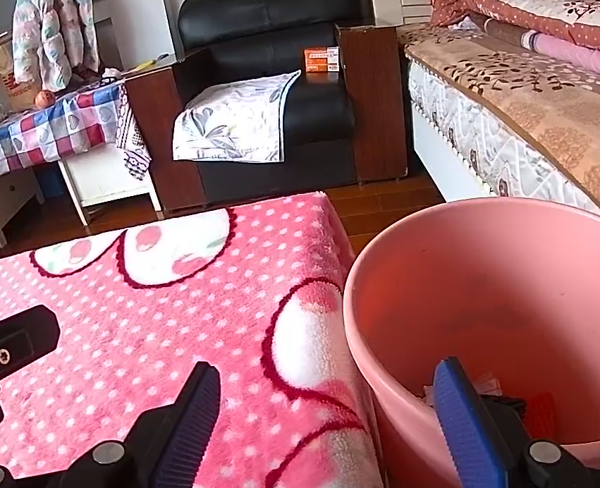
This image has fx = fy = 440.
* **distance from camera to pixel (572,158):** 0.45 m
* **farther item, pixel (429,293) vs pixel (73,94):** Pixel (73,94)
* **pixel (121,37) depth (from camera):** 1.81 m
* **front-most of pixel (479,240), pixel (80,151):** Pixel (479,240)
